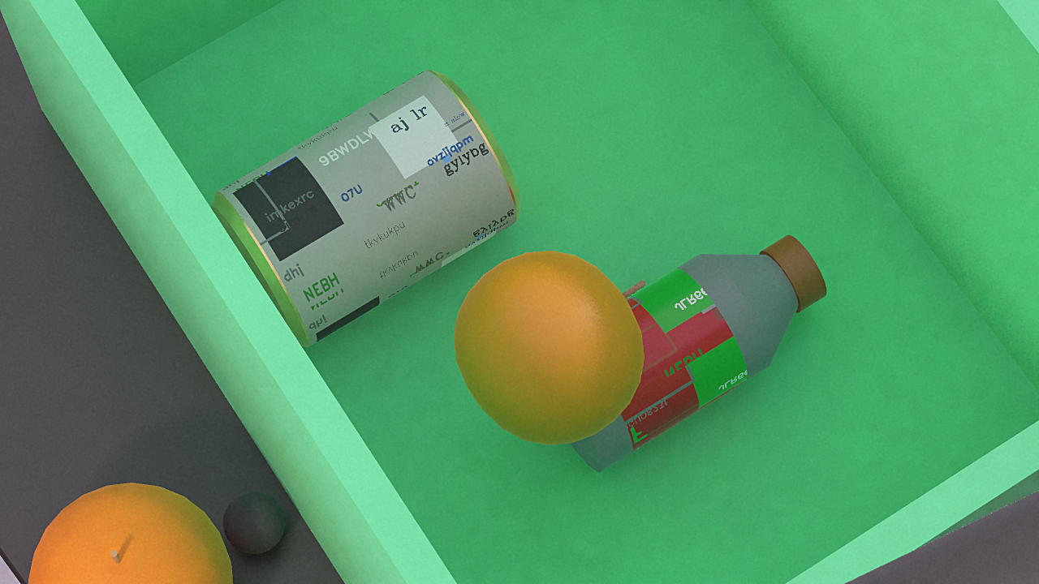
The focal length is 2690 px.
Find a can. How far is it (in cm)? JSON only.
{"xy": [370, 204], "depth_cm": 107.8}
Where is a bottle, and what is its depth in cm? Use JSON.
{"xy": [706, 337], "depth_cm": 107.8}
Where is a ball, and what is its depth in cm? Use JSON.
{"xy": [254, 522], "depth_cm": 108.4}
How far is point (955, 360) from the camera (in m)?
1.130
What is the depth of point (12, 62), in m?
1.183
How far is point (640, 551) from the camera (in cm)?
110.2
